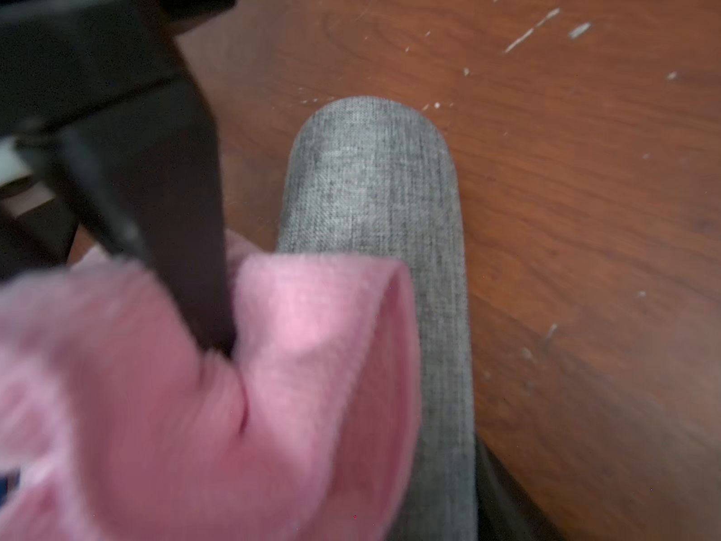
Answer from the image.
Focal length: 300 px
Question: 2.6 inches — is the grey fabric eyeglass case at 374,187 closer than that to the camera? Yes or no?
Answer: no

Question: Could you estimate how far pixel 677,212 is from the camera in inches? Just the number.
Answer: 3.2

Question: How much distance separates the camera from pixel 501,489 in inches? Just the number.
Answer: 2.8

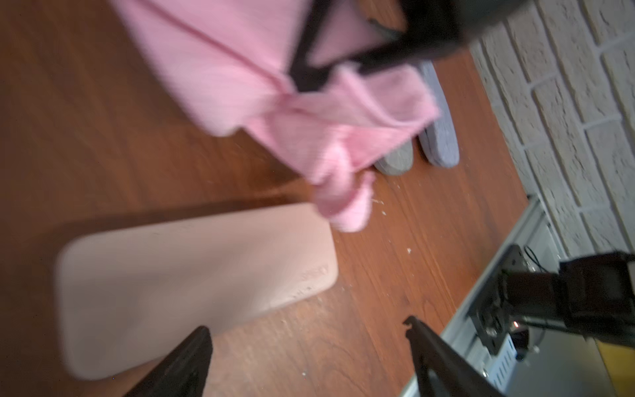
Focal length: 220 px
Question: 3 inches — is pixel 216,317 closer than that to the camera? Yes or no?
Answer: no

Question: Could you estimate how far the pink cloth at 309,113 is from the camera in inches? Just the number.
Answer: 4.4

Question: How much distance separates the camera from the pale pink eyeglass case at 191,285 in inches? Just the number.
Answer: 5.4

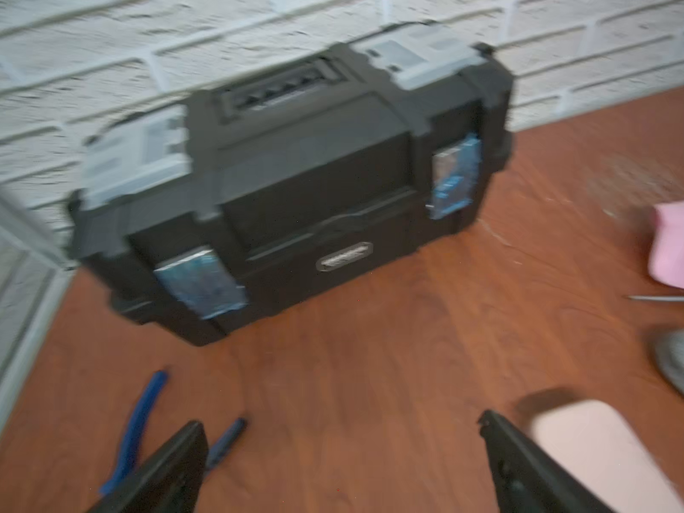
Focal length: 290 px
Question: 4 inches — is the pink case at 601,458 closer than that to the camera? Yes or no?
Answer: no

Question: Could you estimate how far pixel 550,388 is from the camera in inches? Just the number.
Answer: 10.2

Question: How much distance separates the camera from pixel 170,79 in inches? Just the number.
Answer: 15.2

